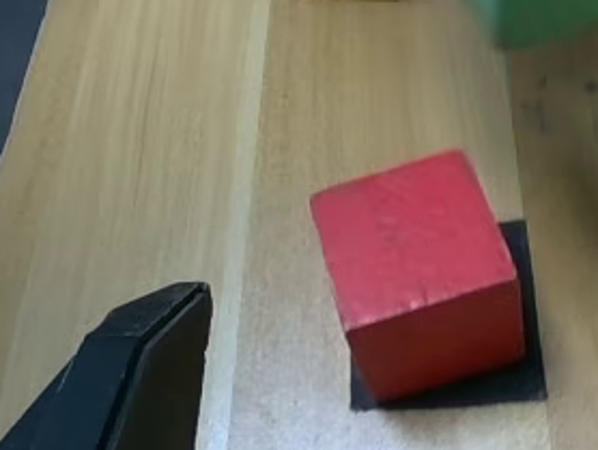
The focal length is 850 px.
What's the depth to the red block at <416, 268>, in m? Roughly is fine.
Estimated at 0.19m.
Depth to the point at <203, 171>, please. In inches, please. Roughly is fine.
Around 11in.
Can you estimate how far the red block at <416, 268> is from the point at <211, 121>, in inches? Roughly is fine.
I get 5in.
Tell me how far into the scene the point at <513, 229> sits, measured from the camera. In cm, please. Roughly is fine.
Approximately 23cm.
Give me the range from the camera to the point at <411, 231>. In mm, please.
Roughly 193mm.
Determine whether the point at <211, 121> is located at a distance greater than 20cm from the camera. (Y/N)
Y
